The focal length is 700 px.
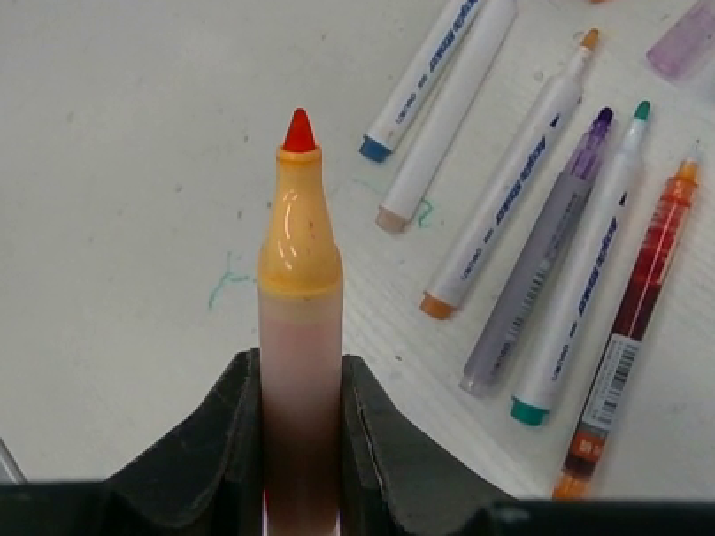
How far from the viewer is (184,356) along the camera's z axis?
0.989 ft

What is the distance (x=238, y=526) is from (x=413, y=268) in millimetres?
196

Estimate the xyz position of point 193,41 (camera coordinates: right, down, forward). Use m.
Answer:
(-0.077, -0.106, 0.318)

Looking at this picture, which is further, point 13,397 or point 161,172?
point 13,397

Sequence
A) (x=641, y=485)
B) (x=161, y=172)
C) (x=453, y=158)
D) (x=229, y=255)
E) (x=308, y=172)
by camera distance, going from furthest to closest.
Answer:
(x=161, y=172), (x=229, y=255), (x=453, y=158), (x=641, y=485), (x=308, y=172)

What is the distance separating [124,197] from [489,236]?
0.584 feet

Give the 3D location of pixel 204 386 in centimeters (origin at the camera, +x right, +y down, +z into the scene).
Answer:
(-6.6, 5.1, 29.6)

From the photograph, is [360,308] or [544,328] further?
[360,308]

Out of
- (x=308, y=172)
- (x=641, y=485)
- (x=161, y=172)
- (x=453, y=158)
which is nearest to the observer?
(x=308, y=172)

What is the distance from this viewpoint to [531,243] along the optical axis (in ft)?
0.78

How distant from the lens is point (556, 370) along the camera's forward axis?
0.763 ft

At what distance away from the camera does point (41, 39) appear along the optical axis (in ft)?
1.19

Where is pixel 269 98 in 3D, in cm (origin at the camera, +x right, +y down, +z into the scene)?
(-3.8, -7.3, 29.7)

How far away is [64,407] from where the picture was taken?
32.9 centimetres

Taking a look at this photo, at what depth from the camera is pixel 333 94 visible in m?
0.28

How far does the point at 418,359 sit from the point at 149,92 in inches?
7.20

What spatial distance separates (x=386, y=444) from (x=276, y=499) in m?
0.04

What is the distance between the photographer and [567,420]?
0.772 feet

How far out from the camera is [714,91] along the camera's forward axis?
227 mm

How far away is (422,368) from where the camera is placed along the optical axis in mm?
257

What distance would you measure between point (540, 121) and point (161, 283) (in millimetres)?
176

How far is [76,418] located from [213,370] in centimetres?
8.3

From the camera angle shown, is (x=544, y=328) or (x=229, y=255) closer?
(x=544, y=328)
